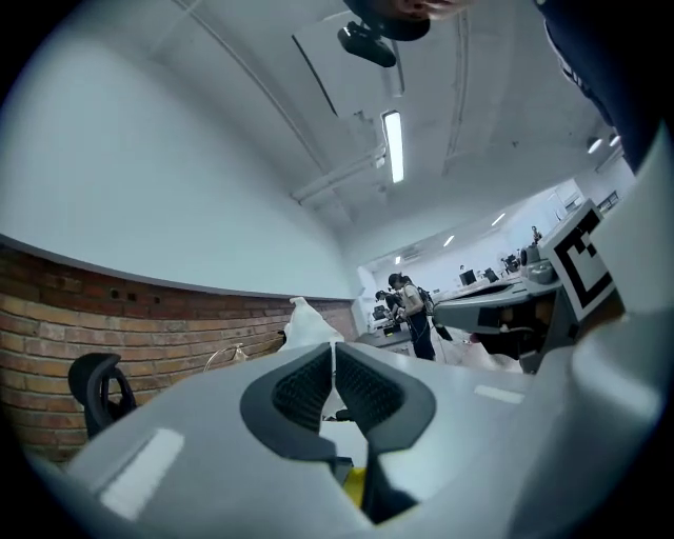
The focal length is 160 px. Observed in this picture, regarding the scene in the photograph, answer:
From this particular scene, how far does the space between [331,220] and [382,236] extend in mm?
1171

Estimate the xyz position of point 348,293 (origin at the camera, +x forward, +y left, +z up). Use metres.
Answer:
(2.895, -0.229, -0.457)

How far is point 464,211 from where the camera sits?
9.181ft

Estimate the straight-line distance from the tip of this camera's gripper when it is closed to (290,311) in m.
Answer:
1.370

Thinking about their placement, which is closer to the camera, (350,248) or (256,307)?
(256,307)

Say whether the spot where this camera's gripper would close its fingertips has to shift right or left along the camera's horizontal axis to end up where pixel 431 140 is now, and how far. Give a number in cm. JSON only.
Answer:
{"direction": "right", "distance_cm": 172.1}

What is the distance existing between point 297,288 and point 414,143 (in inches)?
120.43

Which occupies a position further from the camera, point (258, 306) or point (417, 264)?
point (417, 264)

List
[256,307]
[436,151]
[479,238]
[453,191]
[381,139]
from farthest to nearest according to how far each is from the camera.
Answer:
[479,238], [453,191], [436,151], [381,139], [256,307]

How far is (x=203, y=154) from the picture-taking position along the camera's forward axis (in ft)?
2.477

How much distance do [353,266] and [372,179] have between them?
1791 millimetres

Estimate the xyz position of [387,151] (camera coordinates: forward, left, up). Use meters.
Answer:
(1.753, -0.672, 1.539)

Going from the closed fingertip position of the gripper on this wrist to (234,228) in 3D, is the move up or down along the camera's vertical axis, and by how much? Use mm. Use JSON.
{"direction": "up", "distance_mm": 309}

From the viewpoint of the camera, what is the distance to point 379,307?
4720mm

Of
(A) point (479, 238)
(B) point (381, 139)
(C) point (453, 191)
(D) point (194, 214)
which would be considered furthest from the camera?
(A) point (479, 238)

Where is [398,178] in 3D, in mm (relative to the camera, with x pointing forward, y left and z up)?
(2255, -1009, 1445)

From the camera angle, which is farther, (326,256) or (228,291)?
(326,256)

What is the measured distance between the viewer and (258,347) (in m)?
0.917

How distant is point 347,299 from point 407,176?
9.502 ft

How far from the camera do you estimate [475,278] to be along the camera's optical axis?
15.329 ft

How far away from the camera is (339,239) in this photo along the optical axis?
3.652m

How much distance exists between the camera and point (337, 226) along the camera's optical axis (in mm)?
3669

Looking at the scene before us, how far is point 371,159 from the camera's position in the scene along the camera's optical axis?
1.738 m

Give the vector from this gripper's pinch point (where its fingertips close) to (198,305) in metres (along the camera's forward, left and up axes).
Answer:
(0.549, 0.712, -0.139)

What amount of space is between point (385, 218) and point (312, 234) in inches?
77.29

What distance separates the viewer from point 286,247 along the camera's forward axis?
1470mm

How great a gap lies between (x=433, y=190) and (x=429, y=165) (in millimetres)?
566
